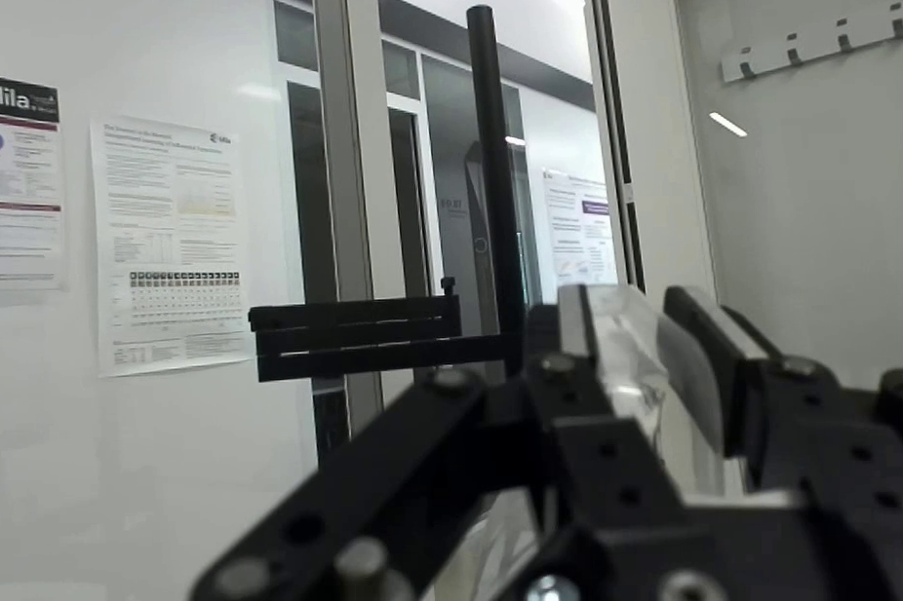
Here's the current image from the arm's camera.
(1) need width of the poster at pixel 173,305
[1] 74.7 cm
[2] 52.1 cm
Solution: 2
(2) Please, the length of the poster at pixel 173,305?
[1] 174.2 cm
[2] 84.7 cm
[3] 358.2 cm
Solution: 2
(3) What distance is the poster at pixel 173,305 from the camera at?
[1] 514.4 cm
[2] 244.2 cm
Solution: 2
